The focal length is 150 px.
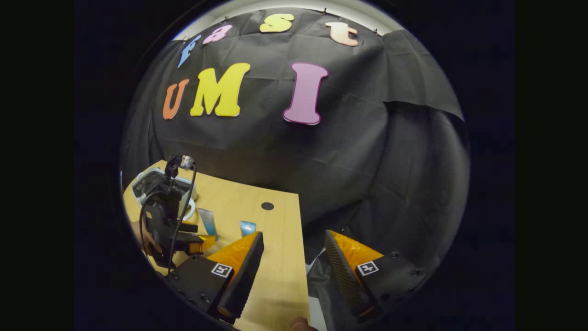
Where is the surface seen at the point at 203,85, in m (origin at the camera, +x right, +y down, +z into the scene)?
(-0.475, -0.573, 0.550)

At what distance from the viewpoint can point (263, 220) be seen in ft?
1.907

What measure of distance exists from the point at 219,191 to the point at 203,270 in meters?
0.712

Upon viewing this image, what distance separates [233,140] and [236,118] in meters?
0.129

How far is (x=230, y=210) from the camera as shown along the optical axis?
1.944ft

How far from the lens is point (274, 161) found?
0.740 meters

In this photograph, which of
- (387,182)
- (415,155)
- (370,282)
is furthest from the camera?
(387,182)

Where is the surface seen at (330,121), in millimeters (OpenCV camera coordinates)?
(186, -312, 654)

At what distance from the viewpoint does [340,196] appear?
843mm

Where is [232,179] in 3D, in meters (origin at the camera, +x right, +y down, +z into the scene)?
(-0.326, -0.004, 0.784)

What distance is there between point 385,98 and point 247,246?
91.4 centimetres

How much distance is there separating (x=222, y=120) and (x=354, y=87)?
2.268ft

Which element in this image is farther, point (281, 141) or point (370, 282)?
point (281, 141)

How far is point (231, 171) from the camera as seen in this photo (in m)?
0.764

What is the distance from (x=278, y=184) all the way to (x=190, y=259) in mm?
736

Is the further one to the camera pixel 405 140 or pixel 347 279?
pixel 405 140

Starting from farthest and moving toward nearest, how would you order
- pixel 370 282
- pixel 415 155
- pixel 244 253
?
pixel 415 155 → pixel 244 253 → pixel 370 282

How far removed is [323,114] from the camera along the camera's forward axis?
2.092ft

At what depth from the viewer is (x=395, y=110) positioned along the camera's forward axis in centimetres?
58.2

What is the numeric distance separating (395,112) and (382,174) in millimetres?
392

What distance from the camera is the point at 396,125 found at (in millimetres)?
596

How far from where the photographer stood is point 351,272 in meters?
0.066
